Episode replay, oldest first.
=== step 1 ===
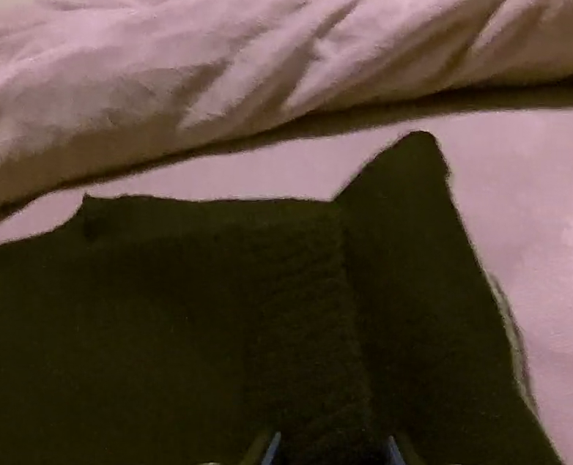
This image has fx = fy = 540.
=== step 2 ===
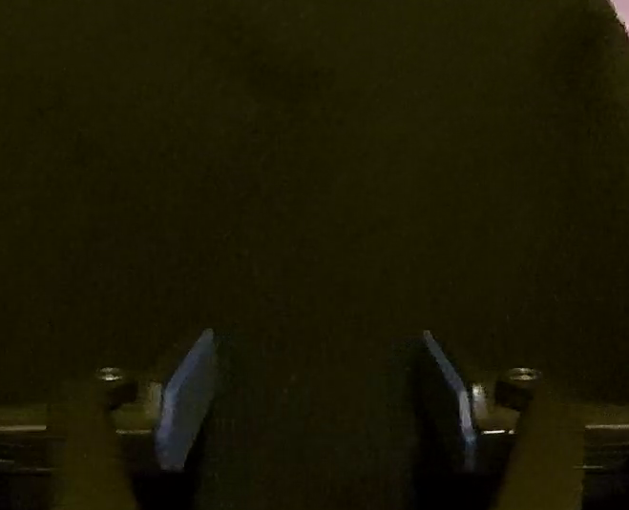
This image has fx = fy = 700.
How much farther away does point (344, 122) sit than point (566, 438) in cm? 8.4 centimeters
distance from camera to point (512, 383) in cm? 9.8 centimeters
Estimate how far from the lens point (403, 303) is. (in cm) 13.8 centimeters
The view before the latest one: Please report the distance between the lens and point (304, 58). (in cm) 42.8 centimeters
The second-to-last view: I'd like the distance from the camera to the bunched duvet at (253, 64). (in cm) 42.2 centimeters
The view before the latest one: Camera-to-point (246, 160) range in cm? 41.0 centimeters
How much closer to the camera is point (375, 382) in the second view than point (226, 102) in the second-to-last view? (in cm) 29.2 centimeters
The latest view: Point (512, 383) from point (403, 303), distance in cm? 4.3 centimeters
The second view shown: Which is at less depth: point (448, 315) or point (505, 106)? Point (448, 315)
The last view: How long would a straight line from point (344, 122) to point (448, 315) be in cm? 5.4 centimeters
